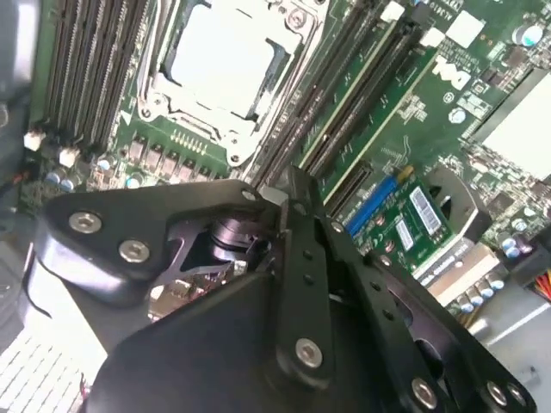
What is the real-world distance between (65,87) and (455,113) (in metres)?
0.211

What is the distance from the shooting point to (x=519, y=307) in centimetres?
22.4

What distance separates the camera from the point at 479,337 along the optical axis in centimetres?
24.2

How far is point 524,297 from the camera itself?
0.734 ft

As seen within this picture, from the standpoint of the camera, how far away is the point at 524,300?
0.731ft

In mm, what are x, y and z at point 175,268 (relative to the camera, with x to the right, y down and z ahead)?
(-28, 19, 98)

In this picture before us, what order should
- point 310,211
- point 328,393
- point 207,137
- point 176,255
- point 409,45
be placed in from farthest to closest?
point 207,137
point 409,45
point 310,211
point 176,255
point 328,393

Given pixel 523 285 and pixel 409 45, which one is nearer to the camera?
pixel 409 45

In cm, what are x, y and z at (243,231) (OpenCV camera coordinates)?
(-1.1, 0.9, 11.6)

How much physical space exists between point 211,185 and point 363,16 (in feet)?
0.365

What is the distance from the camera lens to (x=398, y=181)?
194 mm

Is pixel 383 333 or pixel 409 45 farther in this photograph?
pixel 409 45

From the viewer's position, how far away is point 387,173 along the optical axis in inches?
7.93

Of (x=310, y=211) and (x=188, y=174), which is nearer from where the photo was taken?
(x=310, y=211)

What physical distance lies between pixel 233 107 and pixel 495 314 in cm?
22.7

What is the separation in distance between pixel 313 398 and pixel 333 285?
0.158 feet

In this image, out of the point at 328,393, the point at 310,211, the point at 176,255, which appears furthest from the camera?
the point at 310,211

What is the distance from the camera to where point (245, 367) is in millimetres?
64

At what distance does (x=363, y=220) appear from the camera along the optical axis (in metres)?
0.208

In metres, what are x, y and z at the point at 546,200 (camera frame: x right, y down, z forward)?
(0.163, -0.002, 0.202)

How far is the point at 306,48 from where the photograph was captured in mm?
166

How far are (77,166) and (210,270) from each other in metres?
0.154

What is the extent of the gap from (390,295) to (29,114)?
21.7 cm
